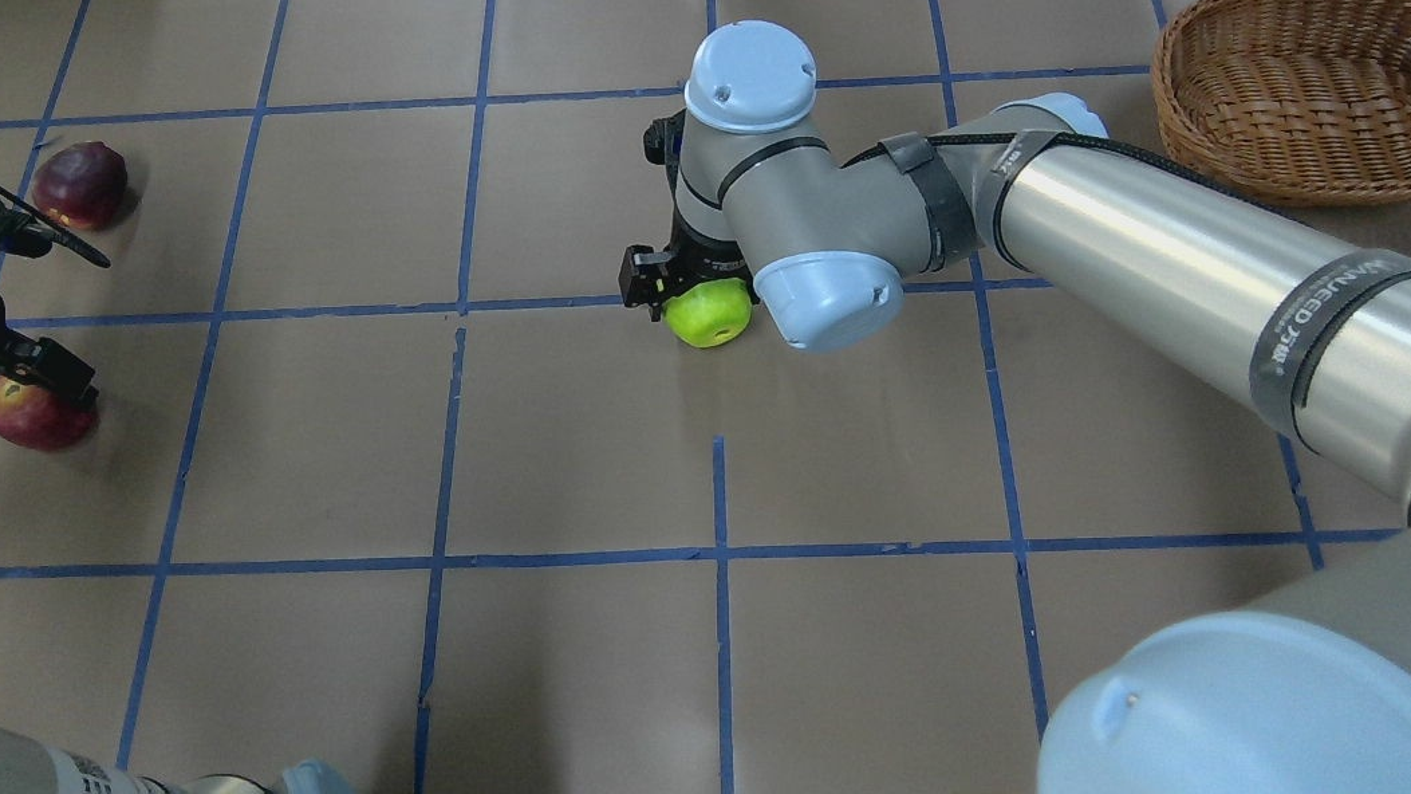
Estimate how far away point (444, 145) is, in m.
0.978
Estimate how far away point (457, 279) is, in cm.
90.6
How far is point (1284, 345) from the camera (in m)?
0.342
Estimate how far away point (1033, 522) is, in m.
0.785
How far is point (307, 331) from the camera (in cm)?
89.7
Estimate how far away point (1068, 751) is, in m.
0.232
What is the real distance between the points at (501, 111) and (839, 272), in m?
0.584
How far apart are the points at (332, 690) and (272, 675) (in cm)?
5.3
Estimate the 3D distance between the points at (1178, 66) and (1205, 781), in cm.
88.1
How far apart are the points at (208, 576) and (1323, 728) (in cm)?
83.3
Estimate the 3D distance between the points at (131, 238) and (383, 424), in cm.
35.1
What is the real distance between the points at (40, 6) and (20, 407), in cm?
55.3
